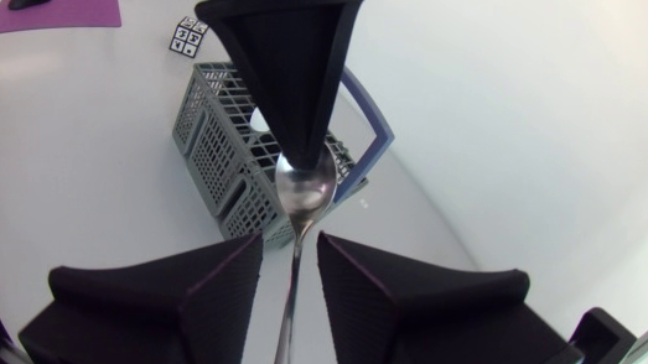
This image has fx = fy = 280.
Relative to the camera, the spot at (x=280, y=51) sits at a depth of 3.7 in.
Of the spot at (x=496, y=269) and the spot at (x=105, y=259), the camera is closer to the spot at (x=105, y=259).
From the viewpoint of this photo, the spot at (x=353, y=36) is 29.3 in away.
From the viewpoint of this photo, the spot at (x=151, y=202) is 11.1 in away.
Looking through the camera, the spot at (x=414, y=9) is about 24.6 in away.
From where the picture was taken, the spot at (x=442, y=4) is about 22.7 in away.
The distance from the spot at (x=353, y=36) to the spot at (x=414, y=9) is 8.0 in.
